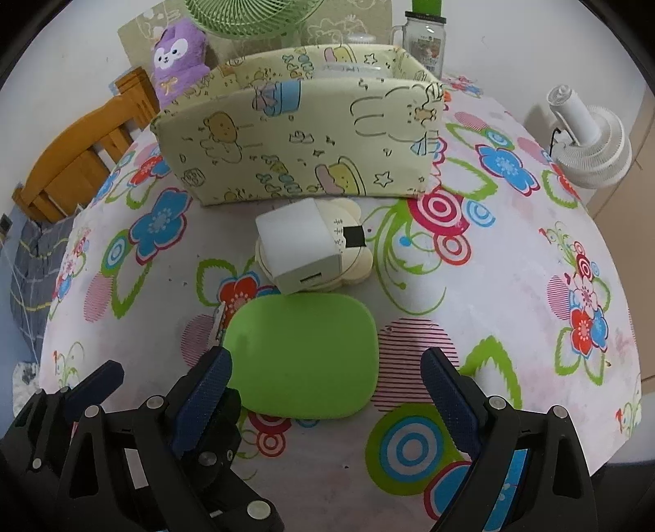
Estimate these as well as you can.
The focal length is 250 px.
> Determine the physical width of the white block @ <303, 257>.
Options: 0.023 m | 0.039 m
0.039 m
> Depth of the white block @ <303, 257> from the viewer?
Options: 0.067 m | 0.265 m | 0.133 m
0.133 m
